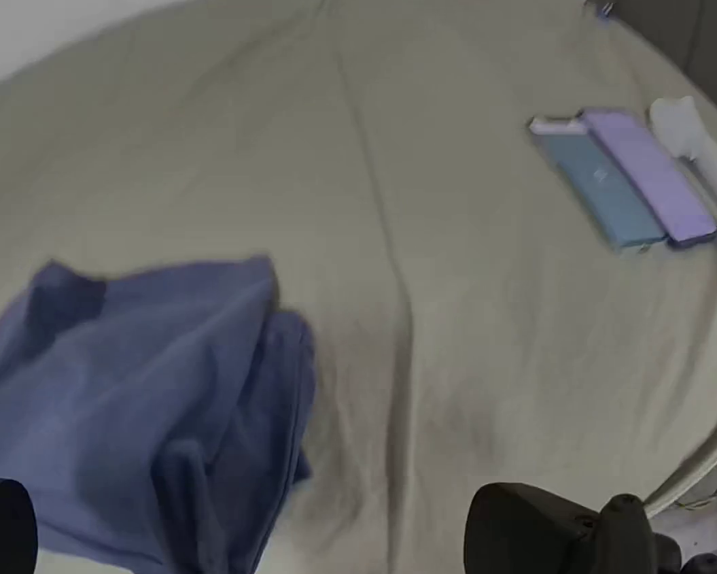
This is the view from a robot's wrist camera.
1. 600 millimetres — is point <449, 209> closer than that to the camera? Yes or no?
Yes.
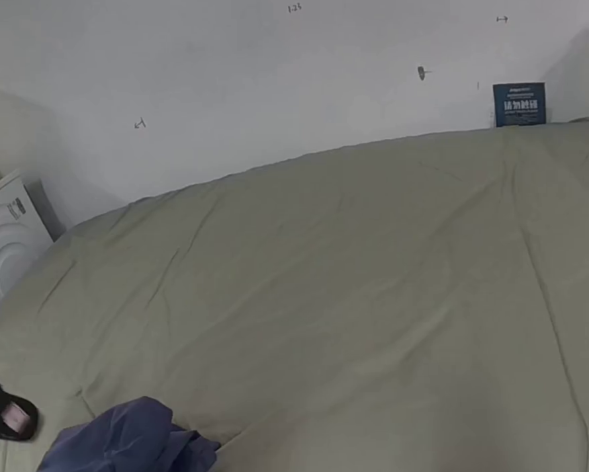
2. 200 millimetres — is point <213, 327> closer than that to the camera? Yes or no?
No.
